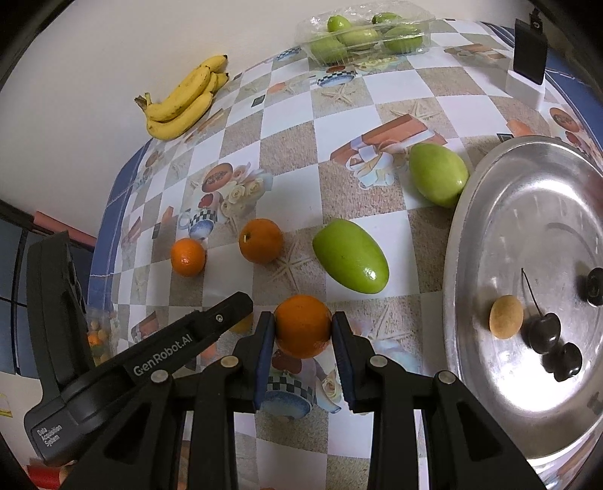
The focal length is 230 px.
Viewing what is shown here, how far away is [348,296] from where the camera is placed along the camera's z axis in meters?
0.158

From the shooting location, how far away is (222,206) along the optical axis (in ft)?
0.777

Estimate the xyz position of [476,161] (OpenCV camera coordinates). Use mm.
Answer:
(141, -78, 133)

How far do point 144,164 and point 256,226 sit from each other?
1.494ft

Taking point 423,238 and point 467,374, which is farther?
point 423,238

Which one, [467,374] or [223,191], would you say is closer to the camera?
[467,374]

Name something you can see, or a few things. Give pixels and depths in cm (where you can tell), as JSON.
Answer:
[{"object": "long green mango-shaped fruit", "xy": [350, 262], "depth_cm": 13.1}, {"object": "small tan round fruit", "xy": [505, 316]}, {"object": "wide shiny metal tray", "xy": [490, 211], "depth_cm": 11.5}]

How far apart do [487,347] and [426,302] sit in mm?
56

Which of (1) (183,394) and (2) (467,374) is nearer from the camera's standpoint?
(1) (183,394)

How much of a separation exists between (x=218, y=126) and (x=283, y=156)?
16.7 centimetres

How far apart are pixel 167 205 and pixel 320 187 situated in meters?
0.244

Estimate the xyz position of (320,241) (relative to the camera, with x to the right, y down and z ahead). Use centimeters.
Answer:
(1.2, -1.1, 14.2)

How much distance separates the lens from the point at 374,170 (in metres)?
0.171

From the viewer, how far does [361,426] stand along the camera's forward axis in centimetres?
12.8

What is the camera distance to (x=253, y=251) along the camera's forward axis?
0.173 m

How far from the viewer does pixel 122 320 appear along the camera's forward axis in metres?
0.305

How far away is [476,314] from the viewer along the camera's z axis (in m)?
0.113

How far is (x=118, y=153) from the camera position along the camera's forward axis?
0.495 m
